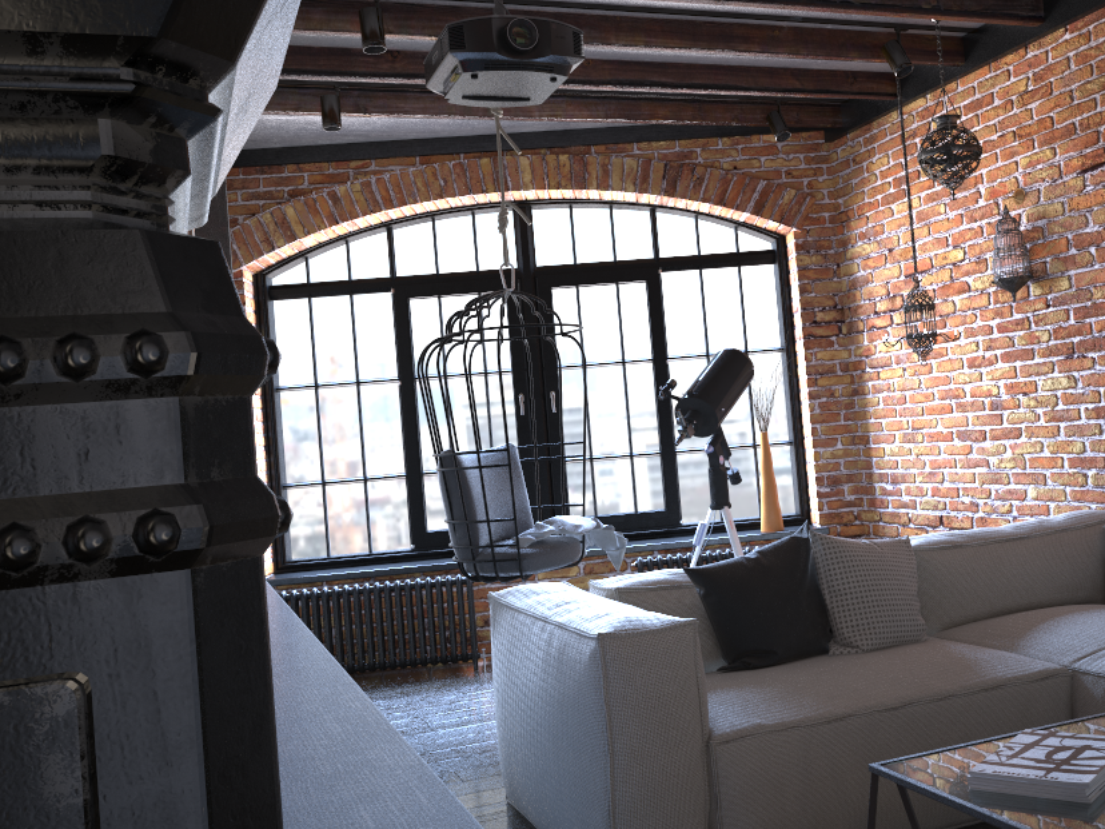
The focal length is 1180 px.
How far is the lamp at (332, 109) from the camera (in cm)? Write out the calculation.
Opposite edges: (330, 88), (332, 131)
Real size ≈ 18.7 cm
Apparent size = √((332 - 330)² + (131 - 88)²) = 43 px
Distance = focal length × real size / apparent size = 1180 × 18.7 / 43 = 513.2 cm
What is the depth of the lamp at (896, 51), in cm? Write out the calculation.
Opposite edges: (895, 30), (897, 79)
Real size ≈ 20.7 cm
Apparent size = √((897 - 895)² + (79 - 30)²) = 49 px
Distance = focal length × real size / apparent size = 1180 × 20.7 / 49 = 498.5 cm
